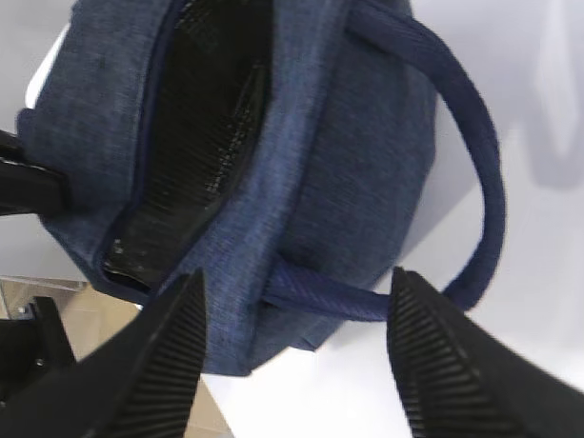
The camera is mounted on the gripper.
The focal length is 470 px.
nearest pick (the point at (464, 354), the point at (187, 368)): the point at (464, 354)
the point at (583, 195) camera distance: 11.4 inches
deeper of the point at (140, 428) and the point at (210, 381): the point at (210, 381)
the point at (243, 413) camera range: 14.0 inches
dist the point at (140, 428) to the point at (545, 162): 12.0 inches
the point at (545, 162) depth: 12.0 inches
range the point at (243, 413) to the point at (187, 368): 10.7 inches
